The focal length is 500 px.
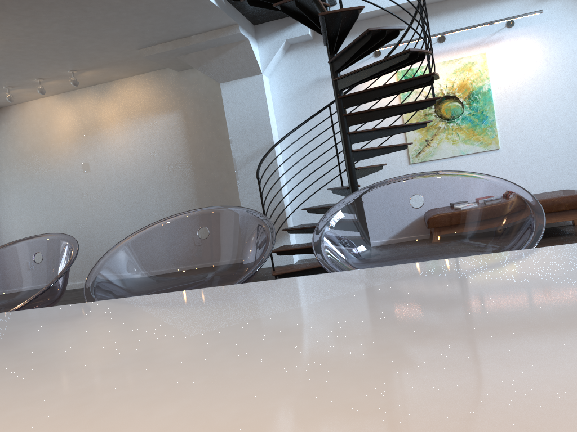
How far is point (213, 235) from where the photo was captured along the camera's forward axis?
1.55 meters

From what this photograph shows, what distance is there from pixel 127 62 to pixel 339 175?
316 centimetres

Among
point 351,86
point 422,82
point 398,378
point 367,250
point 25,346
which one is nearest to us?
point 398,378

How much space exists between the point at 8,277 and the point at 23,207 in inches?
277

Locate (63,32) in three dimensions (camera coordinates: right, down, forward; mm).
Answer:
(-2329, -1902, 5183)

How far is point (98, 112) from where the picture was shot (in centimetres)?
746

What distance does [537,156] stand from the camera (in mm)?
6143

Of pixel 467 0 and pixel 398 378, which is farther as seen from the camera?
pixel 467 0

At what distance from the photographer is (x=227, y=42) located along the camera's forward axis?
613 cm

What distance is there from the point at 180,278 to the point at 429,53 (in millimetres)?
3836

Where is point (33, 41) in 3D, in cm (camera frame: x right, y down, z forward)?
(-270, -185, 529)

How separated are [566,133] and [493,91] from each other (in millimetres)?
998

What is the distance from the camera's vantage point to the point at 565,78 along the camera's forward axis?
5992mm

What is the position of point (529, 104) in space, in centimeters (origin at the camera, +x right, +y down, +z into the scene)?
(294, -137, 611)

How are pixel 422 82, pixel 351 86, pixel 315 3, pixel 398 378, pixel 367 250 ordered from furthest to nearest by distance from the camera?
pixel 351 86 > pixel 422 82 > pixel 315 3 > pixel 367 250 > pixel 398 378

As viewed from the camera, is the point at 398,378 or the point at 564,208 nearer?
the point at 398,378

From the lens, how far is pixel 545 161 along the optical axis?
6128mm

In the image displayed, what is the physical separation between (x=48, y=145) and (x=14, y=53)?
237cm

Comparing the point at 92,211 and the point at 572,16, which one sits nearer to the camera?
the point at 572,16

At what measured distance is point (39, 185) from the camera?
308 inches

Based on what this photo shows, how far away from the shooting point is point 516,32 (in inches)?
239

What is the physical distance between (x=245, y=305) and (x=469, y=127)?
6086mm

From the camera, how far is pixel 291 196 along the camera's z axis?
6.90 m
